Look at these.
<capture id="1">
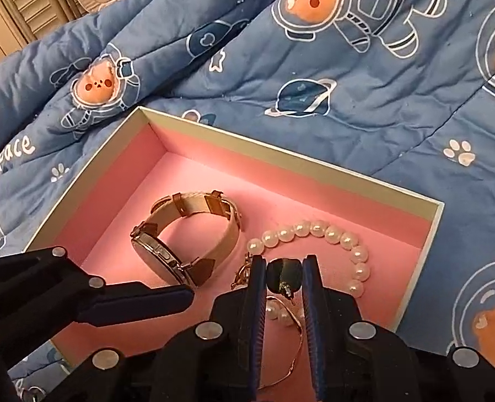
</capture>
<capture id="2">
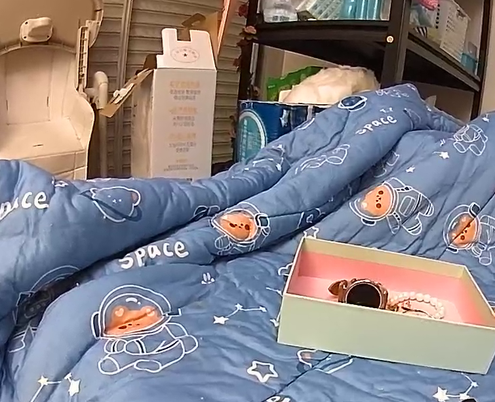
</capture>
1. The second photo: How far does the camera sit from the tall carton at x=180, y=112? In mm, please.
~709 millimetres
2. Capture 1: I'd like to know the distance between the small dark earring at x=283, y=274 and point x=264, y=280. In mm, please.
~12 millimetres
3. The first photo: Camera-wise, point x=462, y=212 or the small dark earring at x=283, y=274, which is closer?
the small dark earring at x=283, y=274
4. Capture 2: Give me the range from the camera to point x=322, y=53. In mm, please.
~1237 millimetres
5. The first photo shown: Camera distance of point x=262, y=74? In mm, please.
~246 millimetres
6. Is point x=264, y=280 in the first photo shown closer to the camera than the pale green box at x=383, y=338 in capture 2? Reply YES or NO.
YES
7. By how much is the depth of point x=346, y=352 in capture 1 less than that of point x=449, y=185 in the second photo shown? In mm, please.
449 millimetres
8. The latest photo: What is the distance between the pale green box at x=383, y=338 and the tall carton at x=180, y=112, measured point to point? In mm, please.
~541 millimetres
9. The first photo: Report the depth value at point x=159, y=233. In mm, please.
~219 millimetres
